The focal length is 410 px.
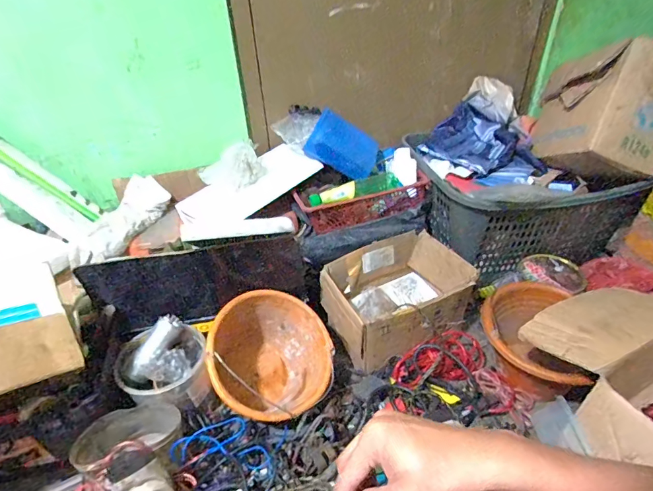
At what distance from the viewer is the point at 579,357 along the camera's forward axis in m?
0.68

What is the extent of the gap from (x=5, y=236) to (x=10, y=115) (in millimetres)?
267

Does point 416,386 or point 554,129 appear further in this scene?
point 554,129

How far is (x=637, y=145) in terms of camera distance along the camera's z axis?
91.1 cm

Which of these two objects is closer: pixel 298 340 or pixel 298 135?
pixel 298 340

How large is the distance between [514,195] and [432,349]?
379 mm

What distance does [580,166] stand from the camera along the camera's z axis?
983 millimetres

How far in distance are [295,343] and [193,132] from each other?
1.863 feet

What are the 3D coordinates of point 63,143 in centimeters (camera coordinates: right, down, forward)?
(-61.6, -23.7, 96.8)

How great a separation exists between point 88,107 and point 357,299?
30.14 inches

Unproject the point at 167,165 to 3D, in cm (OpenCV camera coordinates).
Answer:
(-40.1, -20.1, 103.8)

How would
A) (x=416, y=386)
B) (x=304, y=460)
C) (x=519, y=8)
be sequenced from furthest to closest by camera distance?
(x=519, y=8), (x=416, y=386), (x=304, y=460)

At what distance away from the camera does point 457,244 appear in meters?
1.04

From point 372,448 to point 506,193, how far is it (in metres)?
0.73

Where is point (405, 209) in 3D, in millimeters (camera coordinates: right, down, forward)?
(199, -90, 1027)

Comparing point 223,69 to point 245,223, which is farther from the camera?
point 223,69

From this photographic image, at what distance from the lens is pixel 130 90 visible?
0.94 m

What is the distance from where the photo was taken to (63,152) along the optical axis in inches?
38.43

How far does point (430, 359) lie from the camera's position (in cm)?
85.6

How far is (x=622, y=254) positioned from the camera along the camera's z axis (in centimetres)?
102.8

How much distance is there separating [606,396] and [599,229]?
558 mm

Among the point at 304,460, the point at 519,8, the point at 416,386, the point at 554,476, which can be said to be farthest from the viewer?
the point at 519,8

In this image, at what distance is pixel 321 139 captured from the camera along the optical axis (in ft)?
3.25
